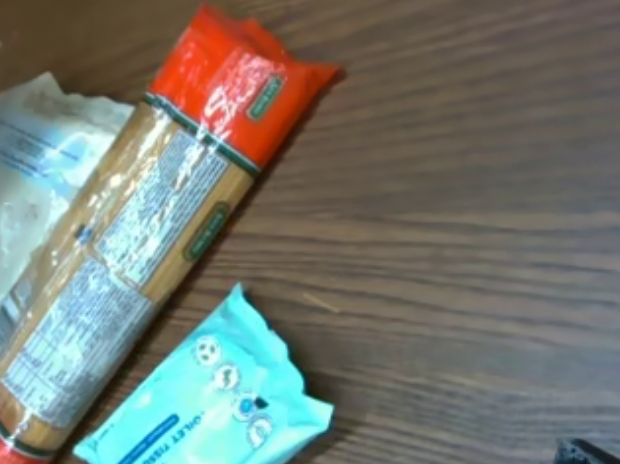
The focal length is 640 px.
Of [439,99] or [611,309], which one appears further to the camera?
[439,99]

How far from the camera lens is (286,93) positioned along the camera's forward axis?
319 mm

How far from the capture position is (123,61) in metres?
0.408

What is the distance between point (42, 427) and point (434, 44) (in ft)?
0.887

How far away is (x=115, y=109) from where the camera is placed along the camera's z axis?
1.281 ft

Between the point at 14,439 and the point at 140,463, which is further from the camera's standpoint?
the point at 14,439

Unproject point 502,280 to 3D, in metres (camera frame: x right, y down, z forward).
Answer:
(0.077, 0.020, 0.269)

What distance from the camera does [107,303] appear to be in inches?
12.14

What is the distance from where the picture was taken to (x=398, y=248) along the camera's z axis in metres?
0.291

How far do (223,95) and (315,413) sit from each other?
15.9 cm

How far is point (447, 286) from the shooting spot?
10.90 inches

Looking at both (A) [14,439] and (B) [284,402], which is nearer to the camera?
(B) [284,402]

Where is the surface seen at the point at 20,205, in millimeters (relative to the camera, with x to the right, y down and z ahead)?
(-169, -16, 356)

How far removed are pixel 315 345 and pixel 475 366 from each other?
0.070 m

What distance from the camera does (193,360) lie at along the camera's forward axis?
0.931 ft

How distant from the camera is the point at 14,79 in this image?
45.4 centimetres

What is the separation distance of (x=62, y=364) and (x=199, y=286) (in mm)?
80

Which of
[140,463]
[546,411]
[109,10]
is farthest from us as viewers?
[109,10]

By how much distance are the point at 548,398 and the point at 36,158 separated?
0.999 feet

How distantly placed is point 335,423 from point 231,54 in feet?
0.607

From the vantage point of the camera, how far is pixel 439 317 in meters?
0.274

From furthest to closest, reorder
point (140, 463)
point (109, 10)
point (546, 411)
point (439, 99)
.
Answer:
point (109, 10)
point (439, 99)
point (140, 463)
point (546, 411)

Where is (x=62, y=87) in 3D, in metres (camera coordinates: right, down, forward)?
(-0.172, -0.101, 0.426)
